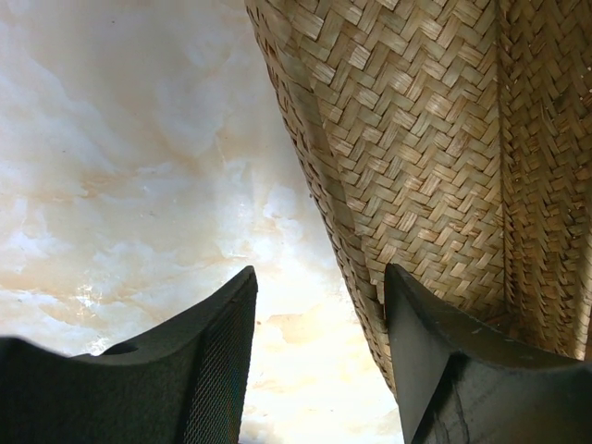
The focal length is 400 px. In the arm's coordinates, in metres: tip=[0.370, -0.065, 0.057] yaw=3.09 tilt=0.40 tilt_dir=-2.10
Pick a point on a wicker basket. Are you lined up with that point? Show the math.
Wicker basket: pixel (497, 124)
Going straight down, the gripper lands at: (306, 223)
Error right in the image: about 0.082 m
Error up in the image: about 0.043 m
Image right, in the arm's axes = (cos(yaw), sin(yaw)) = (cos(3.09), sin(3.09)) = (-0.999, 0.052)
Image up, in the arm's axes = (-sin(yaw), cos(yaw)) = (-0.052, -0.999)
Move = error right * image right + error up * image up = 0.082 * (-0.999, 0.052) + 0.043 * (-0.052, -0.999) = (-0.084, -0.039) m
Target = tip + move = (0.370, -0.065) + (-0.084, -0.039) = (0.286, -0.104) m
Distance to move = sqrt((-0.084)^2 + (-0.039)^2) = 0.093 m
Lined up (within 0.02 m)? 0.093 >= 0.02, so no
